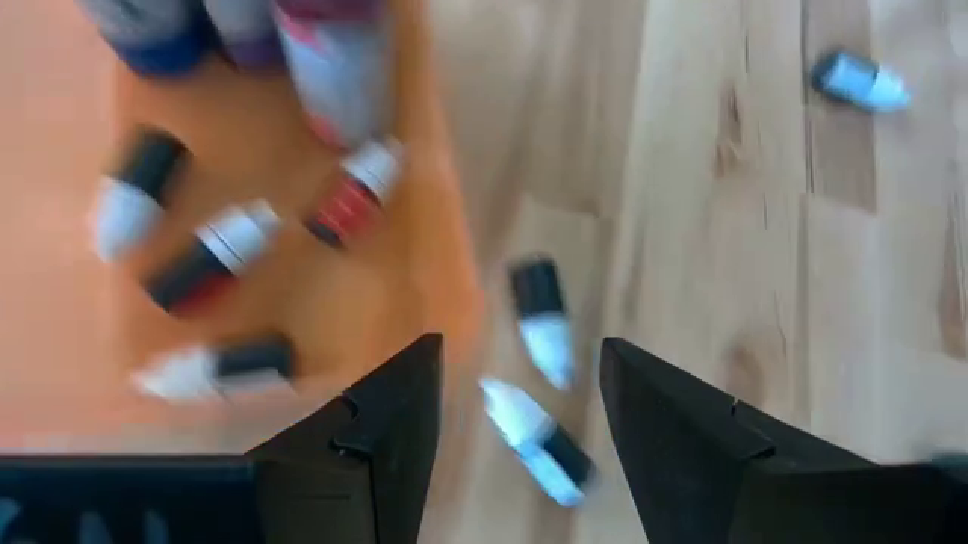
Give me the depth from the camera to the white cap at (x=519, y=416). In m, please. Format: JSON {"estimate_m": 0.17}
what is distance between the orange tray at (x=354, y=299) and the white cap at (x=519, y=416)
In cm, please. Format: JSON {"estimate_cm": 8}
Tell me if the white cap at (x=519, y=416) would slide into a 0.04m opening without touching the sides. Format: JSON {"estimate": true}
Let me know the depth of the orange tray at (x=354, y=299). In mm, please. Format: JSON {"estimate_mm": 188}
